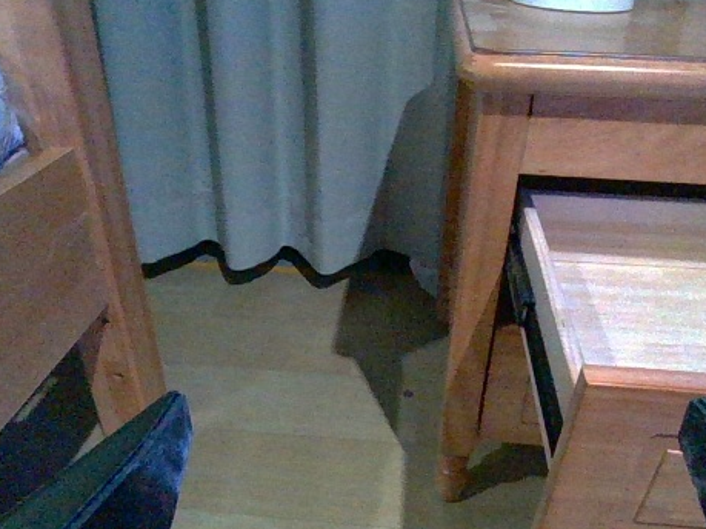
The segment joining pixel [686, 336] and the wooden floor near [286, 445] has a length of 51.9 cm.
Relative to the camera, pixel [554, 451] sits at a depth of 28.9 cm.
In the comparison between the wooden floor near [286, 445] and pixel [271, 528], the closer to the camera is pixel [271, 528].
